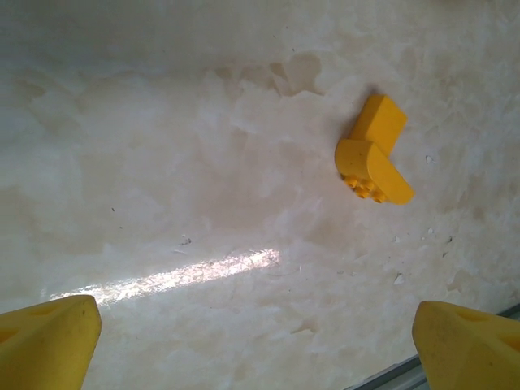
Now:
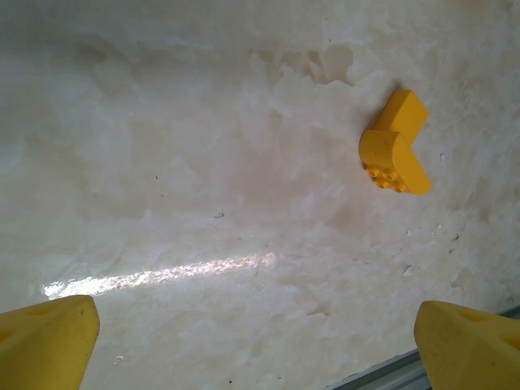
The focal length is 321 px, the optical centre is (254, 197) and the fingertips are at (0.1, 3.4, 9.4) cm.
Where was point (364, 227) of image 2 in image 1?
[347, 238]
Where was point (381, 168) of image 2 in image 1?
[358, 179]
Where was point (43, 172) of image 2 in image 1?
out of view
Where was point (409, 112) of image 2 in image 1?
[385, 118]
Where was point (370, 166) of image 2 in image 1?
[348, 177]
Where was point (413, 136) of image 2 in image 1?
[392, 143]
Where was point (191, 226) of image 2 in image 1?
[156, 255]
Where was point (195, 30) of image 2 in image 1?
[140, 54]
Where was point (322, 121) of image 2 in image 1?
[292, 134]
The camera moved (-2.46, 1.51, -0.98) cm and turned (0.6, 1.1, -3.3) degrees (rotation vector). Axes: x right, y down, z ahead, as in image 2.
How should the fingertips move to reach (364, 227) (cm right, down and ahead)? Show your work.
Same point in image 1: (347, 238)
Lens distortion: small
Corrected for the turn = (347, 238) rotated by (-0.6, -1.1, 3.3) degrees = (338, 246)
Shift in x = 338 - 364 = -26 px
Pixels from centre = 338 - 254 = 84 px
Depth = (focal length × move right - pixels from centre × move ahead) / shift = (321 × (-2.46) - 84 × (-0.98)) / (-26) = (-789.66 - (-82.32)) / (-26) = -707.34 / (-26) = 27.2 cm
Right of the camera = (x - centre x) × depth / focal length = (364 - 254) × 27.2 / 321 = 9.3 cm
Down from the camera = (y - centre y) × depth / focal length = (227 - 197) × 27.2 / 321 = 2.5 cm
Offset = (right, down, depth) - fingertips = (9.3, 2.5, 27.2) - (0.1, 3.4, 9.4) = (9.2, -0.9, 17.8) cm
Is that point where the fingertips would close? no
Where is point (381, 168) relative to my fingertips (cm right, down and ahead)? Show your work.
Same point in image 1: (358, 179)
Lens distortion: small
Corrected for the turn = (358, 179) rotated by (-0.6, -1.1, 3.3) degrees = (352, 188)
Shift in x = 352 - 381 = -29 px
Pixels from centre = 352 - 254 = 98 px
Depth = (focal length × move right - pixels from centre × move ahead) / shift = (321 × (-2.46) - 98 × (-0.98)) / (-29) = (-789.66 - (-96.04)) / (-29) = -693.62 / (-29) = 23.9 cm
Right of the camera = (x - centre x) × depth / focal length = (381 - 254) × 23.9 / 321 = 9.5 cm
Down from the camera = (y - centre y) × depth / focal length = (168 - 197) × 23.9 / 321 = -2.2 cm
Offset = (right, down, depth) - fingertips = (9.5, -2.2, 23.9) - (0.1, 3.4, 9.4) = (9.4, -5.6, 14.5) cm
Is that point where the fingertips would close? no
